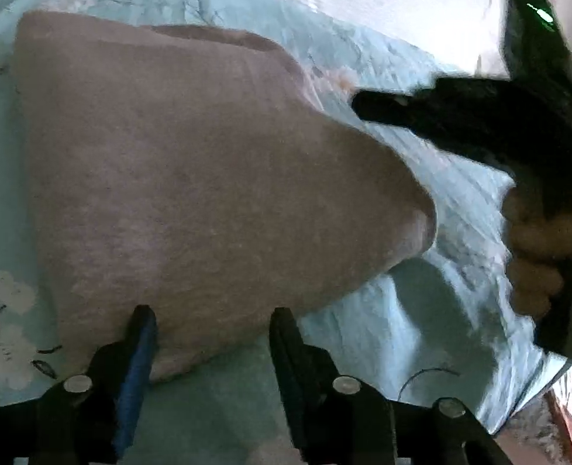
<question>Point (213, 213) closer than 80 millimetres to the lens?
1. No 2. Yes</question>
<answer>1</answer>
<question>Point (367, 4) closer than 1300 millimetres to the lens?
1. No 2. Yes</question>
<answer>2</answer>
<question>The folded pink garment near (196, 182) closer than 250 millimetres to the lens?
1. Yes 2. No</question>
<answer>1</answer>
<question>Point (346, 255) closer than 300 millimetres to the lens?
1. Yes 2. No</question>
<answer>1</answer>
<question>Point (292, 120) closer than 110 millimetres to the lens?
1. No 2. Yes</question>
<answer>1</answer>
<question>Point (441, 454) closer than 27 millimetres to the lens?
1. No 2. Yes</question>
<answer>1</answer>
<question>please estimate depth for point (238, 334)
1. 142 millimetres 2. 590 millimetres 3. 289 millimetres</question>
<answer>1</answer>
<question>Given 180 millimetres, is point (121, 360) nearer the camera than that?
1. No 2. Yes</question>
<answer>2</answer>
